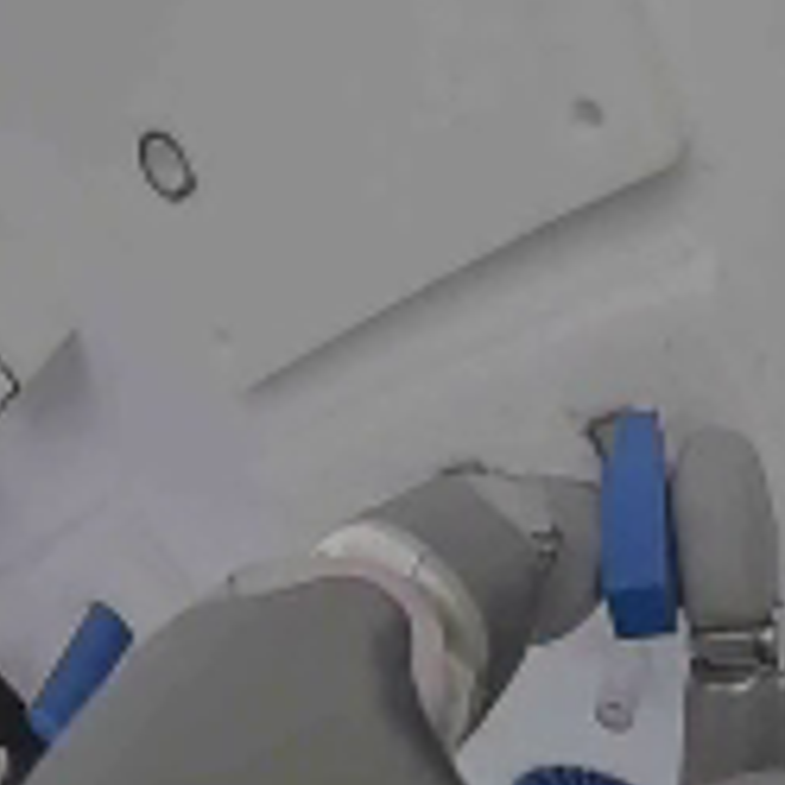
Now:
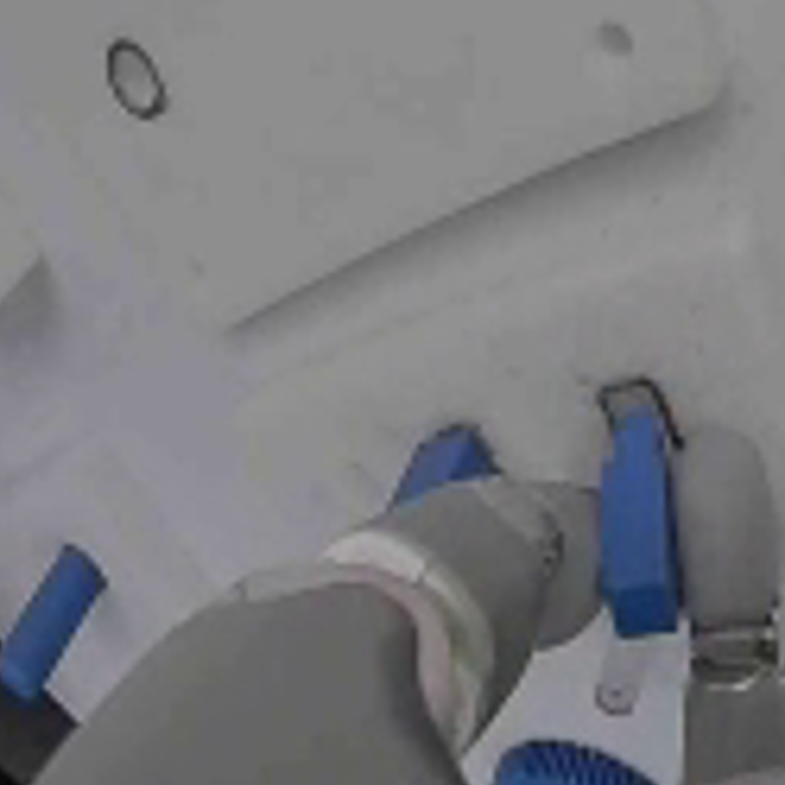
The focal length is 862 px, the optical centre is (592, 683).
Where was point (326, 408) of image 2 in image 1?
[341, 458]
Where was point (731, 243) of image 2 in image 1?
[697, 285]
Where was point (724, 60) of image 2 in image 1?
[683, 124]
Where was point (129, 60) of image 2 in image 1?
[160, 147]
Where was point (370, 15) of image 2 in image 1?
[375, 102]
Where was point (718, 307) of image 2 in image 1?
[689, 342]
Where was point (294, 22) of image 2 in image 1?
[308, 110]
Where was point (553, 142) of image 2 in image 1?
[538, 205]
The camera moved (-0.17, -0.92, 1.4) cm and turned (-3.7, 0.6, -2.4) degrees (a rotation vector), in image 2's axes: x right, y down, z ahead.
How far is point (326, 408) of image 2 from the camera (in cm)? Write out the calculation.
In image 1: (341, 458)
Lens distortion: too large to triangulate
Estimated depth ≈ 15.8 cm
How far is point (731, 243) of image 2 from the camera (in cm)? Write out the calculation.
In image 1: (697, 285)
Lens distortion: too large to triangulate
Estimated depth ≈ 11.4 cm
